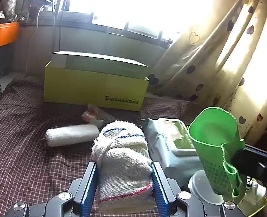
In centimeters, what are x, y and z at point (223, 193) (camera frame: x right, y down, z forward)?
(8.0, 6.9, 10.3)

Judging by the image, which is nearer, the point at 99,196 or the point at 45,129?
the point at 99,196

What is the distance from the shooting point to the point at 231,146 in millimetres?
96

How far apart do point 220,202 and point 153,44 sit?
22.81 inches

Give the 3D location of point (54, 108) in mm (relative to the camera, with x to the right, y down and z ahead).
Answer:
(-191, -3, 344)

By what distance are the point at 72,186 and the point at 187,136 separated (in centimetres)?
25.2

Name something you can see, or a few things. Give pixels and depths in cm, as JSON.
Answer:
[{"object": "rolled white towel", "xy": [123, 159], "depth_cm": 10.2}]

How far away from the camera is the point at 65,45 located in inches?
20.18

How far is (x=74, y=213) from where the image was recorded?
0.064 metres

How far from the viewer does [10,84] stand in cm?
36.5

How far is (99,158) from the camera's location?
10.7cm

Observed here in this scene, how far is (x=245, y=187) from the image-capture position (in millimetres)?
85

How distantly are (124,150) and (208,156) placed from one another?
2.71 inches

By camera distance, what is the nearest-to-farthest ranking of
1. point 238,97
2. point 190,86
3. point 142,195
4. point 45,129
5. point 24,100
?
point 142,195
point 45,129
point 24,100
point 190,86
point 238,97

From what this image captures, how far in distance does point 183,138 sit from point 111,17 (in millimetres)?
515

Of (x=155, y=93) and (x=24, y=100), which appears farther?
(x=155, y=93)

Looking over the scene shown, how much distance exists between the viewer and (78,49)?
0.532 metres

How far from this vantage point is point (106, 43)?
0.554 meters
